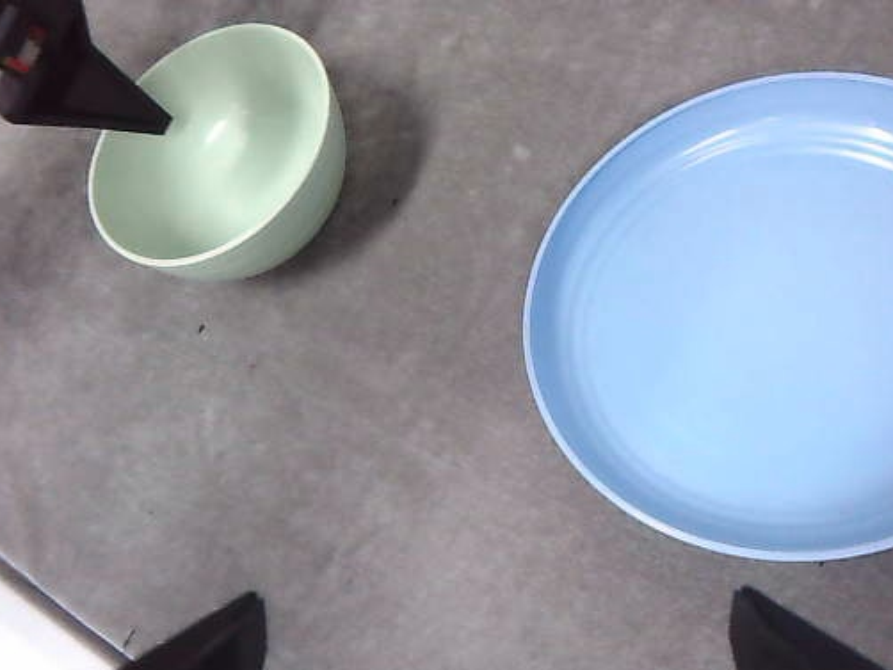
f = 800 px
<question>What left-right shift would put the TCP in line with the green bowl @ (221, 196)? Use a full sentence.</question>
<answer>To line the gripper up with the green bowl, it needs to move 14.7 centimeters to the left.</answer>
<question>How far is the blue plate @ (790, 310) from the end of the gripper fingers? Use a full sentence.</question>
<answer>The blue plate is located 24.6 centimeters from the end effector's fingertips.</answer>
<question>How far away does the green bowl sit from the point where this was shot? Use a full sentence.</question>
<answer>The z-distance from the camera to the green bowl is 42.9 centimeters.</answer>
